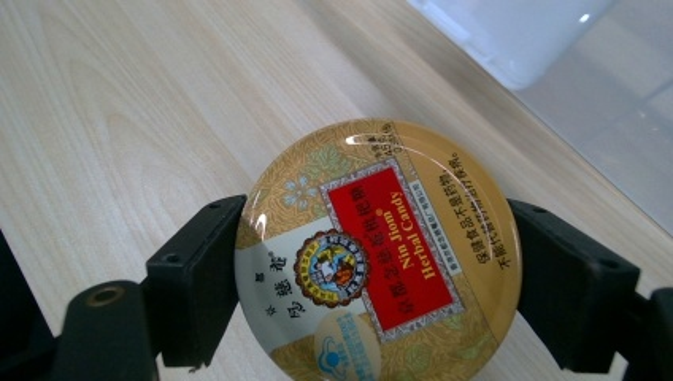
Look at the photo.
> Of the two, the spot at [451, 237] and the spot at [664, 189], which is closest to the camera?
spot at [451, 237]
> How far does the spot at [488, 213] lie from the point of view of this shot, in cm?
7.3
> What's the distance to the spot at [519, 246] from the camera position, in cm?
7.2
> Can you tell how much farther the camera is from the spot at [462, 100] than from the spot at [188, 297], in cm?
10.5
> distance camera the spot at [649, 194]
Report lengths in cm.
14.9
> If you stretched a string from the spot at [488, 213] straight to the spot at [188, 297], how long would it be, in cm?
6.1
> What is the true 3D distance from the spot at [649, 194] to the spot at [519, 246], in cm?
12.6
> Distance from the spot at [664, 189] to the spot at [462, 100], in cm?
9.4
